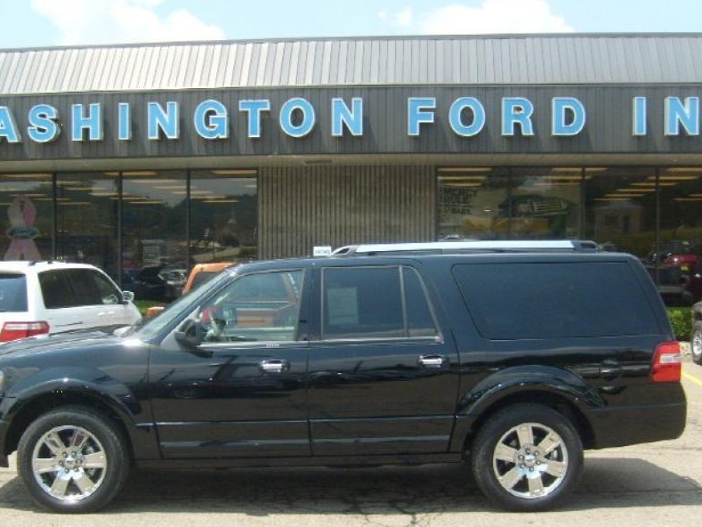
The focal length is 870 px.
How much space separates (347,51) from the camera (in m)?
18.1

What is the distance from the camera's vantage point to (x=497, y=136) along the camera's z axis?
1524 cm

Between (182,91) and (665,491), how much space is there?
1125cm

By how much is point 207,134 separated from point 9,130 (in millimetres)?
3668

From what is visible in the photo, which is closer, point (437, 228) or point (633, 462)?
point (633, 462)

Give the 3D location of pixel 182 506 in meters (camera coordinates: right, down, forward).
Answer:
(-1.21, 1.76, 6.21)

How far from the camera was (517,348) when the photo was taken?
6153 millimetres

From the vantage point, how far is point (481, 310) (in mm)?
6256

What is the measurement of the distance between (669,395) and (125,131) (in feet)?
37.8

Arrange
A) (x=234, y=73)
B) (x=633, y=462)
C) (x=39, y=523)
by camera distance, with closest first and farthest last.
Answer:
(x=39, y=523) → (x=633, y=462) → (x=234, y=73)

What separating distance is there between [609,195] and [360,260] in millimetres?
12506

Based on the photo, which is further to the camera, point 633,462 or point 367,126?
point 367,126

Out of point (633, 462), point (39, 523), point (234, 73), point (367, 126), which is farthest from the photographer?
point (234, 73)

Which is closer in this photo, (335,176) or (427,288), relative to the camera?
(427,288)

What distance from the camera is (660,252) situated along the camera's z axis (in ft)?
58.0

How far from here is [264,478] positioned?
7033 mm

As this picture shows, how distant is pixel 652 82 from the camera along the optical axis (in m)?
16.0

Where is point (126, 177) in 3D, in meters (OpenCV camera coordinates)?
(-4.67, -1.79, 18.06)

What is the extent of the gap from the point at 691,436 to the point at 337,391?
14.9 ft

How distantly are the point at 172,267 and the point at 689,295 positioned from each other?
34.9 feet

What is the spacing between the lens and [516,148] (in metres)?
15.3

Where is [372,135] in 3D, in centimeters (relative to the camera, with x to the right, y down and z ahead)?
(37, -222, 1521)

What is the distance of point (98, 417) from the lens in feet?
19.6
